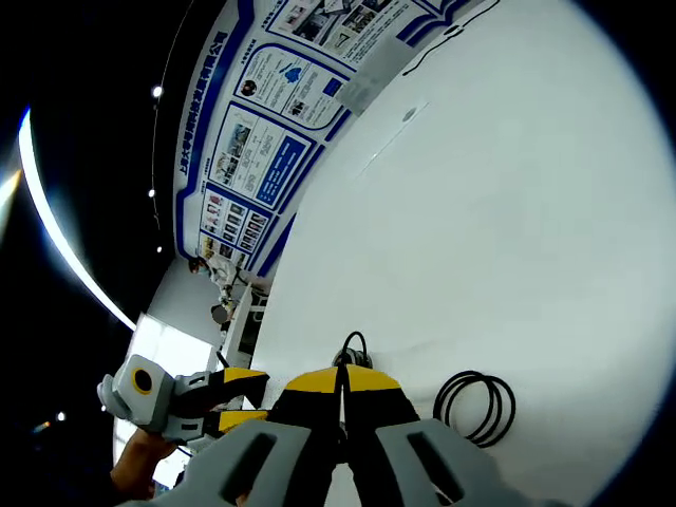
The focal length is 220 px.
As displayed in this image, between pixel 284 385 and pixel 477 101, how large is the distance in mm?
512

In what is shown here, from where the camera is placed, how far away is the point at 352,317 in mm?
251

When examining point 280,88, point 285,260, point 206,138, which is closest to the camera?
point 285,260

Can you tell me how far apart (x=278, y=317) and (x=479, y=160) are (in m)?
0.538

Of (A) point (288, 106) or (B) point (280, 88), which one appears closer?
(B) point (280, 88)

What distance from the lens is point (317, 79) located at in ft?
5.009

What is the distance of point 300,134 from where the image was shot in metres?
2.007

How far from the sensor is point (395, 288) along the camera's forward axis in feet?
0.678

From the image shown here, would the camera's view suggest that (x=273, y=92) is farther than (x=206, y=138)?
No

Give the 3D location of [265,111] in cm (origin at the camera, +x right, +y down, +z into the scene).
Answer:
(-76.5, -149.5, 177.3)

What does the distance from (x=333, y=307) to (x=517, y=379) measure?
0.248m

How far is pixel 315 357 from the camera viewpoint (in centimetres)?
28.4

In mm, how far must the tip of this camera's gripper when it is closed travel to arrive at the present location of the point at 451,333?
71

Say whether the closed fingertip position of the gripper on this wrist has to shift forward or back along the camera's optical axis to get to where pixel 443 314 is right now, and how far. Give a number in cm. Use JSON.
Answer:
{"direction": "forward", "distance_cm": 2.1}

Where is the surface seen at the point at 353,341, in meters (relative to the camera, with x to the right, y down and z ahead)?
(0.012, 0.086, 0.228)

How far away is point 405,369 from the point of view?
0.153 metres

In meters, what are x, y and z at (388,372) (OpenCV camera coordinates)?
(0.037, 0.091, 0.165)

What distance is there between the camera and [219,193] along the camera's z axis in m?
2.601

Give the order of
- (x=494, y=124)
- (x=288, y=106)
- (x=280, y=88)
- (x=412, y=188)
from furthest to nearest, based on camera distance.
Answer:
(x=288, y=106)
(x=280, y=88)
(x=412, y=188)
(x=494, y=124)

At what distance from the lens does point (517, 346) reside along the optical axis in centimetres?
8.8

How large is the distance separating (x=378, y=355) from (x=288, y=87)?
7.451 ft

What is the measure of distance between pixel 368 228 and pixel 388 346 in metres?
0.180

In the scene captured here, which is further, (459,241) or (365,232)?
(365,232)

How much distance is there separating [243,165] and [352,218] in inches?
97.27

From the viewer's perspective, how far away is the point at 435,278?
0.168 m

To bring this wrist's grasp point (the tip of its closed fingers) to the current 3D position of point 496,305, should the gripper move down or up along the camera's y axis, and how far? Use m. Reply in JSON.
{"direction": "up", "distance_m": 0.035}

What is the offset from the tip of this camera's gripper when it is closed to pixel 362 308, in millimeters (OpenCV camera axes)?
(18, -10, 115)
